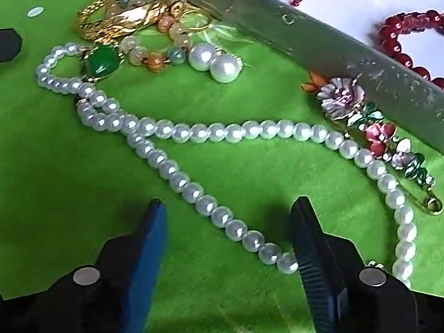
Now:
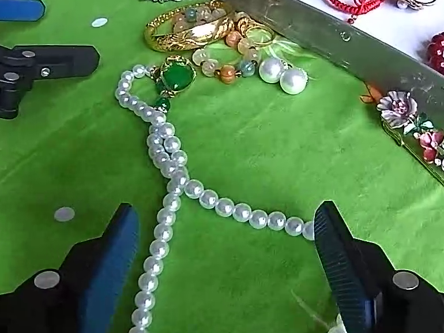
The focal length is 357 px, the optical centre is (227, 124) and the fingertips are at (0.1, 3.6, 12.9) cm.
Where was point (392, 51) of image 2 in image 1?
[337, 34]
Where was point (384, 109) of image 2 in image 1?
[326, 98]
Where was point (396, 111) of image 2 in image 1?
[339, 100]
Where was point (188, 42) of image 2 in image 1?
[116, 30]
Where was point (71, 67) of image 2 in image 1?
out of view
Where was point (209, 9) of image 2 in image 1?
out of view
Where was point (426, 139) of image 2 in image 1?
[374, 132]
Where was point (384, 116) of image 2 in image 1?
[325, 105]
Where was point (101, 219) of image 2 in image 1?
[21, 221]
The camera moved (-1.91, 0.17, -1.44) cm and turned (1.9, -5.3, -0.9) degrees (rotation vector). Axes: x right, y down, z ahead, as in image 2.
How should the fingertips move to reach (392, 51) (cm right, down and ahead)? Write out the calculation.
Match in image 1: (337, 34)
Lens distortion: too large to triangulate
Depth ~ 15.5 cm
Right of the camera ~ 7.9 cm
Down from the camera ~ -3.5 cm
Offset = (right, down, depth) - fingertips = (7.9, -3.5, 15.5) - (0.1, 3.6, 12.9) = (7.8, -7.1, 2.6) cm
Between the fingers? no
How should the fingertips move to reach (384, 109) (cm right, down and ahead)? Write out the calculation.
Match in image 1: (326, 98)
Lens distortion: too large to triangulate
Depth ~ 15.9 cm
Right of the camera ~ 7.5 cm
Down from the camera ~ -0.7 cm
Offset = (right, down, depth) - fingertips = (7.5, -0.7, 15.9) - (0.1, 3.6, 12.9) = (7.4, -4.3, 3.0) cm
Between the fingers? no
